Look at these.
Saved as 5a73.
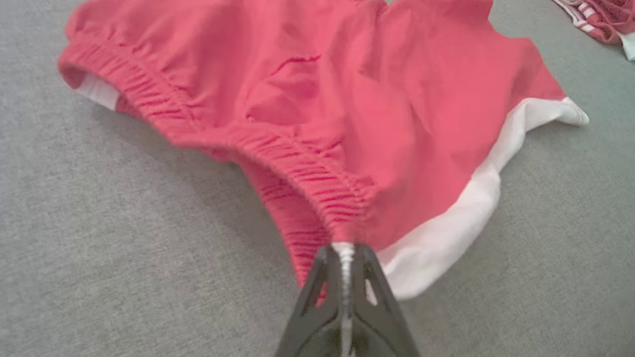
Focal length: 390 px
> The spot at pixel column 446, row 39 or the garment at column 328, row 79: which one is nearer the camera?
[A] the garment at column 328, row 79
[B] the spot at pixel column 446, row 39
[A]
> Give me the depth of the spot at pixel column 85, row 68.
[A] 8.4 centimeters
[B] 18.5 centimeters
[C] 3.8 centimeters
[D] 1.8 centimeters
[B]
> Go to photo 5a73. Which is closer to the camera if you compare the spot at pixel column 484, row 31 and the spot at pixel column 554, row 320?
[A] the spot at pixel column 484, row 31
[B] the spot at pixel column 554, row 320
[B]
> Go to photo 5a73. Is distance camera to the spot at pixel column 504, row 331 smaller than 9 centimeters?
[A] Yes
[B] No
[B]
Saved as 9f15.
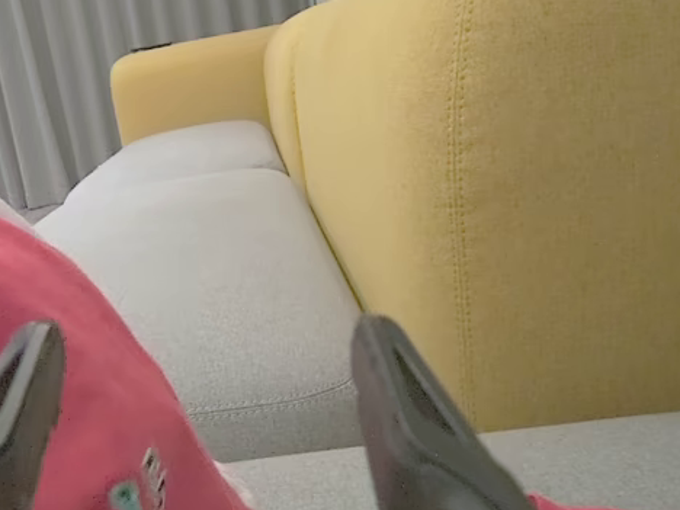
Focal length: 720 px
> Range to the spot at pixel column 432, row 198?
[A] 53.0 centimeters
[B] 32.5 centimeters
[A]
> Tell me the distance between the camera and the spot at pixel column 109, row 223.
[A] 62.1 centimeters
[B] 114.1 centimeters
[B]
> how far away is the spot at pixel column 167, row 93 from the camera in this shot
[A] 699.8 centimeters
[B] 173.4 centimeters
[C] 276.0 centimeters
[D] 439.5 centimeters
[C]
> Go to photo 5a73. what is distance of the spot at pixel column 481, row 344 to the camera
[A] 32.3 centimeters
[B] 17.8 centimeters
[B]
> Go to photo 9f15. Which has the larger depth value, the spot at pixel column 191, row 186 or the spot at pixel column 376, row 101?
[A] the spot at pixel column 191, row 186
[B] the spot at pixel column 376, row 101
[A]
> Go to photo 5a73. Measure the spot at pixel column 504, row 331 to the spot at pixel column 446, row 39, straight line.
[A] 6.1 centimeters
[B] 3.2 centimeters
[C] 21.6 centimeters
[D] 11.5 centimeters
[C]
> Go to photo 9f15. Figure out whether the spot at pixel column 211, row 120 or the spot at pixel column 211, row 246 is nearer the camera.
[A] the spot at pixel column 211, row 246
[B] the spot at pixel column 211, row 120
[A]
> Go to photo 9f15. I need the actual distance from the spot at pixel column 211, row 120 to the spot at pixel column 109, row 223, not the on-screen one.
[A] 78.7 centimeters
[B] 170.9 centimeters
[B]
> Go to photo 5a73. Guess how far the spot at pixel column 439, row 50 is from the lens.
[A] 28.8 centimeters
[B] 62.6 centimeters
[A]
